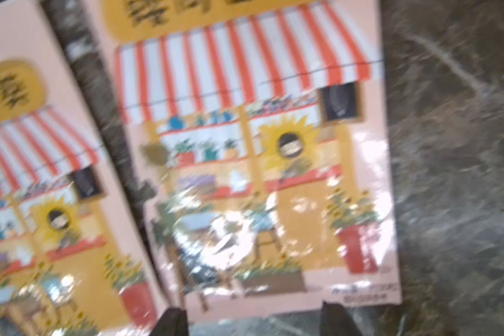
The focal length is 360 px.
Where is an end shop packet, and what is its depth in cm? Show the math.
Position in the image: (240, 113)
Opposite edges: (116, 97), (382, 70)
Span in the image = sqrt((382 - 116)**2 + (97 - 70)**2) = 267 px
True span ~ 10.8 cm
Distance from the camera = focal length * true span / span in the image = 360 * 10.8 / 267 = 14.6 cm
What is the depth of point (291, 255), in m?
0.168
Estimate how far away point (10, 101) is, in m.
0.161
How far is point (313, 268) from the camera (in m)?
0.169
